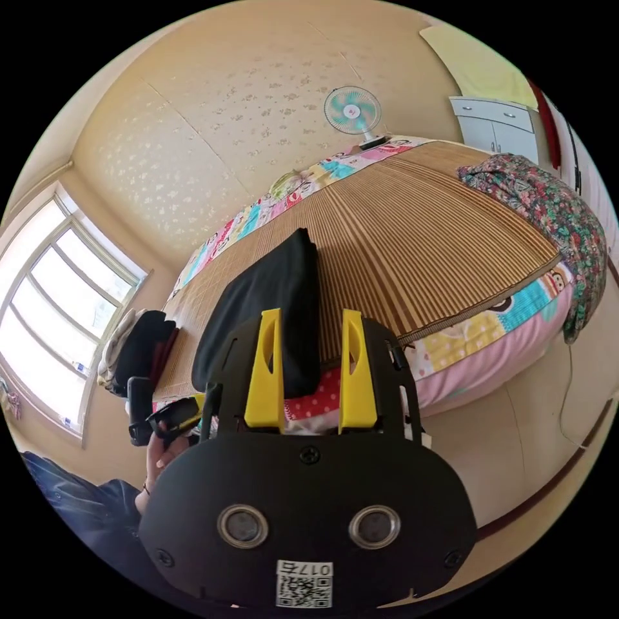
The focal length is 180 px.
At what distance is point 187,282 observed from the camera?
1.039 metres

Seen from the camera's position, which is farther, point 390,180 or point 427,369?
point 390,180

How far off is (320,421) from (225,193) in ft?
5.594

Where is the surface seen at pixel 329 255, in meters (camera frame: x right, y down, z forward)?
(0.041, -0.134, 0.387)

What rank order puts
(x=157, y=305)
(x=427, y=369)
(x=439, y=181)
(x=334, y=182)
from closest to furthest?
(x=427, y=369) → (x=439, y=181) → (x=334, y=182) → (x=157, y=305)

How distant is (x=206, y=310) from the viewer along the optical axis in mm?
599

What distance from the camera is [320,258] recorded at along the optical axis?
39.5cm

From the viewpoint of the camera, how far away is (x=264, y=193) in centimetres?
127.2

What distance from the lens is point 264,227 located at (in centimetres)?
77.6

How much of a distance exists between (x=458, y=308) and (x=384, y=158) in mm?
807

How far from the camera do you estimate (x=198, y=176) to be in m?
1.067

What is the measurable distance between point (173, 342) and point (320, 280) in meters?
0.681

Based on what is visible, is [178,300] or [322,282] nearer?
[322,282]

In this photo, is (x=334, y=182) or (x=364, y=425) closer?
(x=364, y=425)

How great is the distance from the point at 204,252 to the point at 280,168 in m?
0.907

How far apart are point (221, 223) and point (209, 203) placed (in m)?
0.221

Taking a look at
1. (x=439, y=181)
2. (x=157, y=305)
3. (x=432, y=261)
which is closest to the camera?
(x=432, y=261)

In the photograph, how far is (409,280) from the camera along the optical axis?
0.248m

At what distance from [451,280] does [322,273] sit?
235 millimetres

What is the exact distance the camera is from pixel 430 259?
0.807ft

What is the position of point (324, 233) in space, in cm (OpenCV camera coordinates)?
(3.6, -22.3, 45.8)

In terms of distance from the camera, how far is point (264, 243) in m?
0.652

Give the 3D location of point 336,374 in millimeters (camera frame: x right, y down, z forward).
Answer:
(34, 77, 230)
